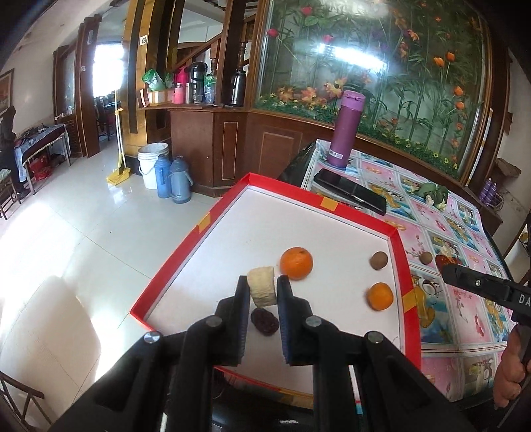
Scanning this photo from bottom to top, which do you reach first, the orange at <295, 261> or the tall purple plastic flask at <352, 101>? the orange
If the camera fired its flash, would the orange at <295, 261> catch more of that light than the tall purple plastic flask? yes
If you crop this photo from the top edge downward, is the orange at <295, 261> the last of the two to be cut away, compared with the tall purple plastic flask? yes
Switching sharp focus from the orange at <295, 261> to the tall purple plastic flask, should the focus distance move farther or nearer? farther
